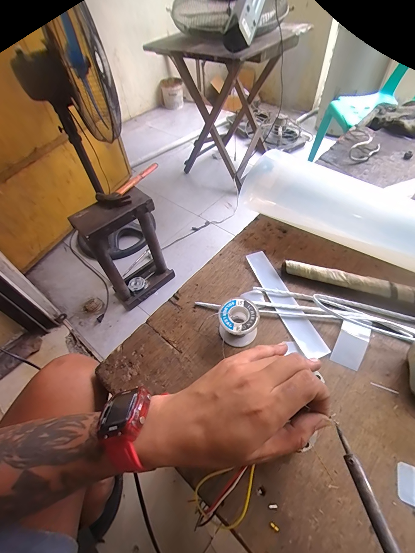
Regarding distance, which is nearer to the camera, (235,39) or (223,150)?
(235,39)

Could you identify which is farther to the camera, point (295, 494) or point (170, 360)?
point (170, 360)

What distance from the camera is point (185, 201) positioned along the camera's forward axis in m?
1.623

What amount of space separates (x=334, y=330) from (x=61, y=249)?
1.501m

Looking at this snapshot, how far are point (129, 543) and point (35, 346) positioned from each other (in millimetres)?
650

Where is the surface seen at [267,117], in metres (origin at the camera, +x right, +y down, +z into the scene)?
(0.441, -1.177, 1.920)

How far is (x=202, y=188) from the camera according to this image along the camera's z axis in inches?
63.74

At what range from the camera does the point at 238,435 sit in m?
0.197

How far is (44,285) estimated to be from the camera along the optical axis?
132.7cm

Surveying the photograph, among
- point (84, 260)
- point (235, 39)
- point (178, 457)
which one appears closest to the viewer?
point (178, 457)

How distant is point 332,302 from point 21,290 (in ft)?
3.085

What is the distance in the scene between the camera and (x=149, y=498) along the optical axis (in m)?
0.634

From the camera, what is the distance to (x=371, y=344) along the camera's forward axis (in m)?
0.331

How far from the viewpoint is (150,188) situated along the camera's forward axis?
1658mm

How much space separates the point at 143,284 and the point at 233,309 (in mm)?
933

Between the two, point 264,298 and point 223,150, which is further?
point 223,150

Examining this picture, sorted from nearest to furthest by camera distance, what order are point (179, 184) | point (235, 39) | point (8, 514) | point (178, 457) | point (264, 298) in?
point (178, 457) → point (8, 514) → point (264, 298) → point (235, 39) → point (179, 184)

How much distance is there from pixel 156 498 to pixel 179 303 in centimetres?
56.4

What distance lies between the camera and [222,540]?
1.915 feet

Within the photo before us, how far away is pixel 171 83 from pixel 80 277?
1845mm

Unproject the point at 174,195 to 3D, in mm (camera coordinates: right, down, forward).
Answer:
(-210, -506, 1633)

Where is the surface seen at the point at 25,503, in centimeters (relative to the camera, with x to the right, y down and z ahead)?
(-16.4, 20.4, 23.4)

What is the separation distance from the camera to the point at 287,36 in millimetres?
1069
